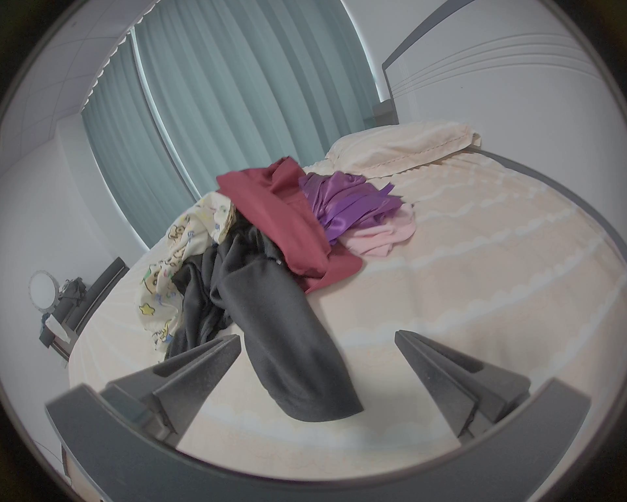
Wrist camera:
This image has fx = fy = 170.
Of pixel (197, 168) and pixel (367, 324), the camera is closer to pixel (367, 324).
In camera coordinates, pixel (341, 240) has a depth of 22.0 centimeters.
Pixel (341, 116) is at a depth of 107.2 centimeters.
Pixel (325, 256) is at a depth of 16.9 centimeters.
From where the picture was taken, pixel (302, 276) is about 19.3 centimeters away.
